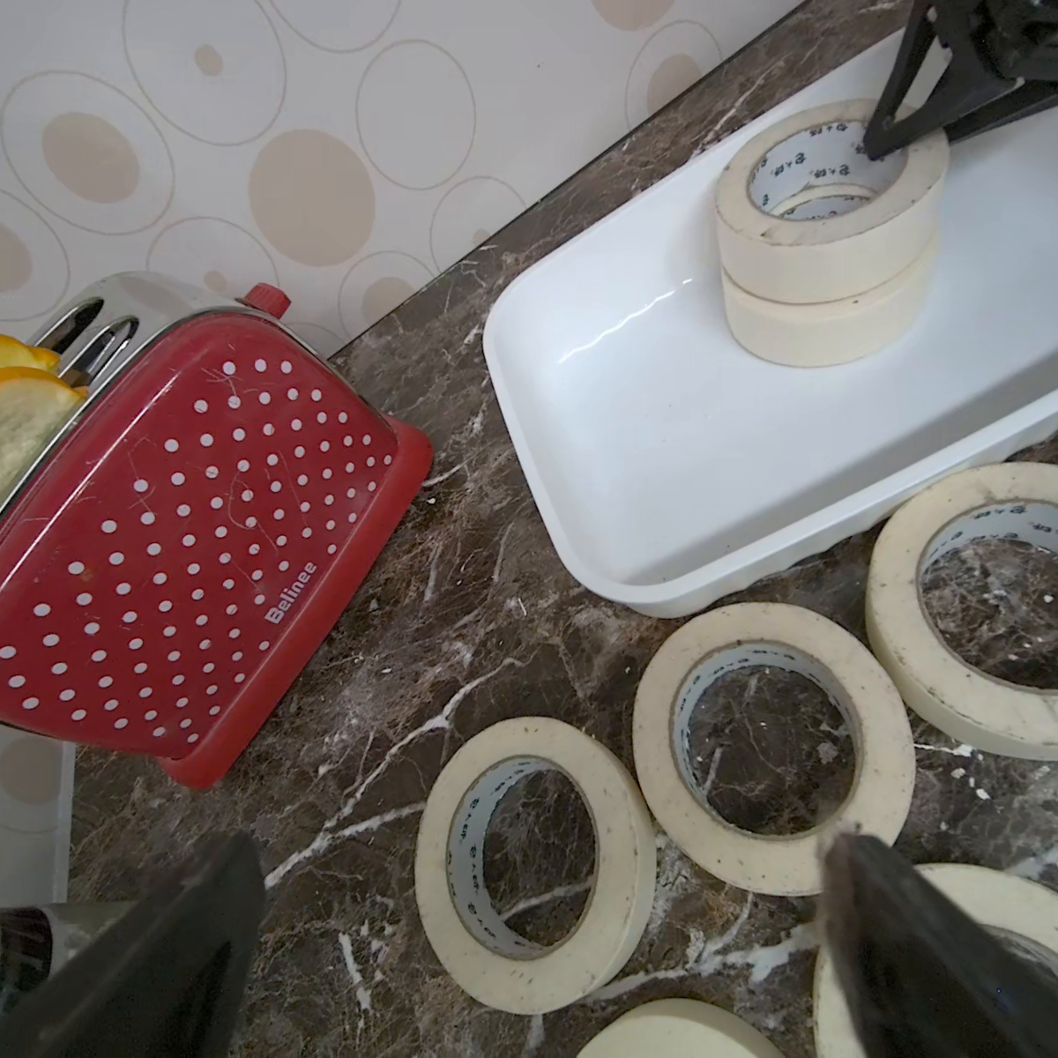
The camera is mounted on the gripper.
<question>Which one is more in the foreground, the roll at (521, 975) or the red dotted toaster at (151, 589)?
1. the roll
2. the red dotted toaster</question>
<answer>1</answer>
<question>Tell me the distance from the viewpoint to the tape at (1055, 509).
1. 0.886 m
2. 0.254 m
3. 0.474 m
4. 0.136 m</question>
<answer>2</answer>
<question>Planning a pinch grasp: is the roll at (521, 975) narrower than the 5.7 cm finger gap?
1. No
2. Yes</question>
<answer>1</answer>
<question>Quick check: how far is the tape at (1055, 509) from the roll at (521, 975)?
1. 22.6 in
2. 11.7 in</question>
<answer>2</answer>
